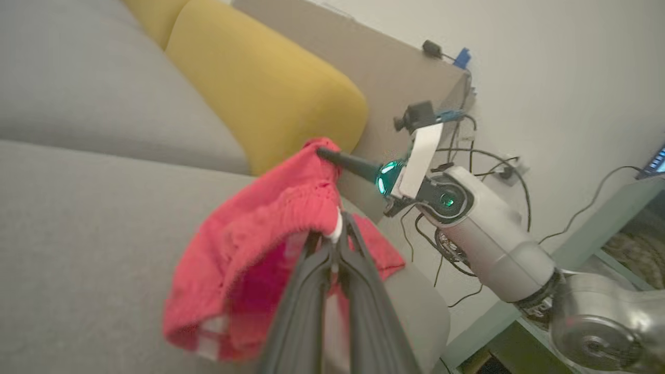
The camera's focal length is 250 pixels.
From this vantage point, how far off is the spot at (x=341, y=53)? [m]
Roughly 1.041 metres
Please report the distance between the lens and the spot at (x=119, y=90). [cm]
Roughly 55.5 centimetres
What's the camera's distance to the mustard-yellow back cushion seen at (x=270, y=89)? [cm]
Roughly 78.6 centimetres
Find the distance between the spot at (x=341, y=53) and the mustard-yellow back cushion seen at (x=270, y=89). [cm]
Roughly 43.0 centimetres
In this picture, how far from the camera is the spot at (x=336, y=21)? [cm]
Roughly 106.3 centimetres
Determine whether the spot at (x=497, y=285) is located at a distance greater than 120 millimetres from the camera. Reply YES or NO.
YES
